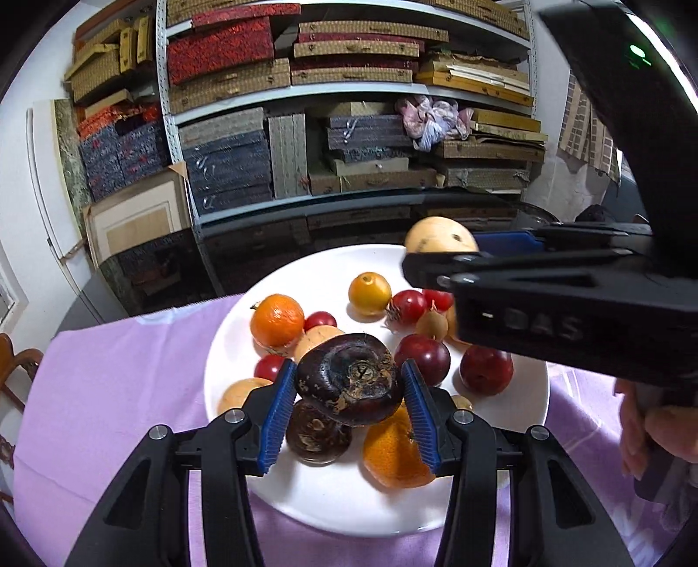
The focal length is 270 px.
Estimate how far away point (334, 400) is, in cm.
10.1
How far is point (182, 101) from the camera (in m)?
0.734
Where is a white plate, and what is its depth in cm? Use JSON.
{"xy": [331, 502], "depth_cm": 11.6}
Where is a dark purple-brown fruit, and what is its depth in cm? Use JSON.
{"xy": [350, 383], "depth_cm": 10.6}
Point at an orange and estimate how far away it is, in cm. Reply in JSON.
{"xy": [393, 452], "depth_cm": 11.7}
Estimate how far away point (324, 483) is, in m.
0.133
